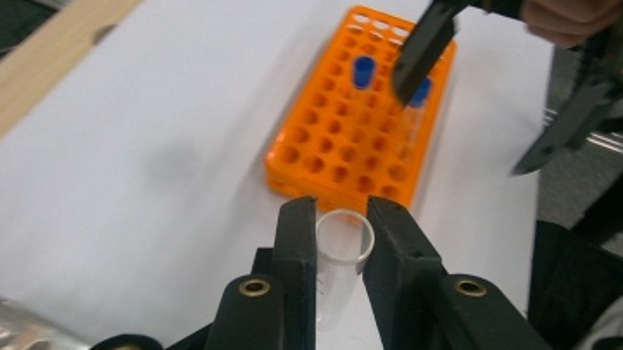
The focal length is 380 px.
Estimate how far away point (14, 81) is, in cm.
41.0
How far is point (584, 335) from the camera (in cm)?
41.1
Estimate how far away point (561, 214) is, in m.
1.162
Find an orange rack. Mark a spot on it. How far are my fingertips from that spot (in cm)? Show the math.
Where the fingertips would meet: at (339, 225), depth ~ 11.2 cm
Orange rack: at (347, 150), depth ~ 32.4 cm
Ahead = object depth - fingertip depth = 32.4 - 11.2 = 21.2 cm
Right of the fingertips ~ 2.7 cm
Down from the fingertips ~ -5.2 cm
Distance = sqrt(ahead**2 + right**2 + down**2) = sqrt(21.2**2 + 2.7**2 + (-5.2)**2) = 22.0 cm
